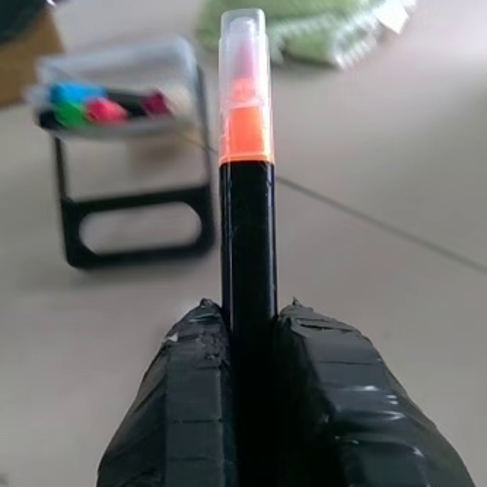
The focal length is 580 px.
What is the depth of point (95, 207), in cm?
26.8
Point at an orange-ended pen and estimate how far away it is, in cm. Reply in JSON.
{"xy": [245, 152], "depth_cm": 9.9}
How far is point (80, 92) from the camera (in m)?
0.26
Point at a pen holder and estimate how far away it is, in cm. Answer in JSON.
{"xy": [145, 86], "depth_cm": 26.5}
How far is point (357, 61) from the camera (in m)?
0.42
